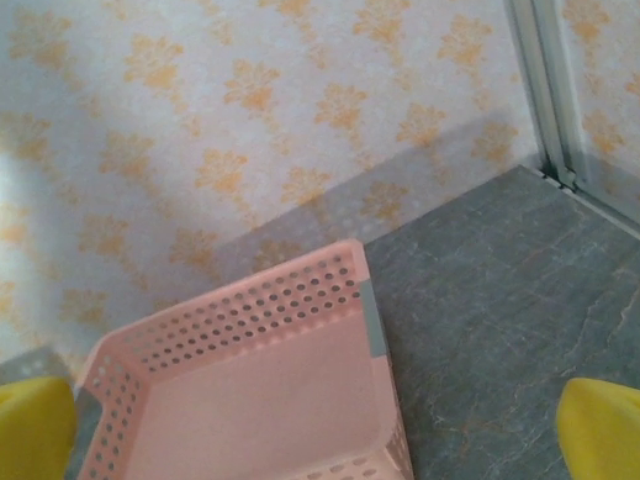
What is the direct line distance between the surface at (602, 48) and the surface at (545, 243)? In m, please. 0.182m
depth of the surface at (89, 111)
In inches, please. 17.6in
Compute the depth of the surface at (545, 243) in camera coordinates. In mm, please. 452mm
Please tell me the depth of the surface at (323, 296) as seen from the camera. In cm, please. 47.5cm
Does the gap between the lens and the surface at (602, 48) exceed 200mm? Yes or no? yes
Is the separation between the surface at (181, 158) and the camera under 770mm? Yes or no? yes
